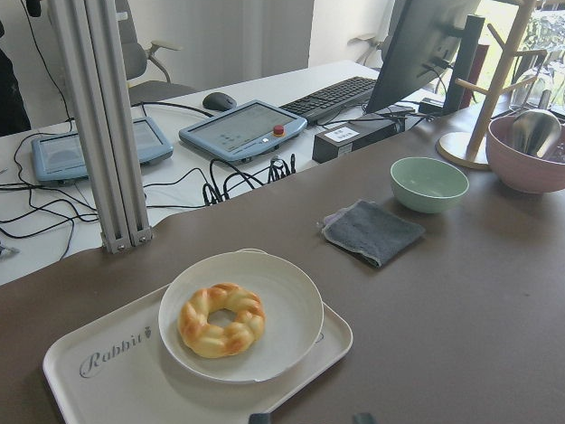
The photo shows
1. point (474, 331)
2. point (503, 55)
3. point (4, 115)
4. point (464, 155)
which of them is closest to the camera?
point (474, 331)

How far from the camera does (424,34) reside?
0.95 metres

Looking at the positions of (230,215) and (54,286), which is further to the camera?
(230,215)

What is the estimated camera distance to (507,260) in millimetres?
645

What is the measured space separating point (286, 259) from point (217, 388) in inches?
8.67

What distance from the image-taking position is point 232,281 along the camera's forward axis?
572mm

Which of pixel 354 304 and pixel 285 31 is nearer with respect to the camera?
pixel 354 304

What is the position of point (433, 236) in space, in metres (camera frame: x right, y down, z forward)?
(0.246, 0.040, 0.685)

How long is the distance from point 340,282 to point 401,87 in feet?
2.06

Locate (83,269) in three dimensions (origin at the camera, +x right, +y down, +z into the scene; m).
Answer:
(-0.278, 0.081, 0.586)

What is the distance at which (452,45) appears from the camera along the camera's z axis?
1125 mm

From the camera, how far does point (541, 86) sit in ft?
3.04

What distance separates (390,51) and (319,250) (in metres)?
0.49

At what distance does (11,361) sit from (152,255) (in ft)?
0.70

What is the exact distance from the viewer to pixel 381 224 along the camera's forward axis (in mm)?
690

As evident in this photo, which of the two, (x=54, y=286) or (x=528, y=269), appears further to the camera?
(x=528, y=269)

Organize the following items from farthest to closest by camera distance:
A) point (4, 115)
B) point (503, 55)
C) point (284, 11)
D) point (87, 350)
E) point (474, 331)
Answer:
point (284, 11) > point (4, 115) > point (503, 55) > point (474, 331) > point (87, 350)

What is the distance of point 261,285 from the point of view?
0.57 m

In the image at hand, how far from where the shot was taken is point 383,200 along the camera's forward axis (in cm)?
76.0

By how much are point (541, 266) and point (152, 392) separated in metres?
0.58

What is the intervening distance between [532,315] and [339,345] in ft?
0.90

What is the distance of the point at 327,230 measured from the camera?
2.199 feet

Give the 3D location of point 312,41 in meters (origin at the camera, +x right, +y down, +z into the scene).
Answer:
(0.163, -0.934, 2.301)
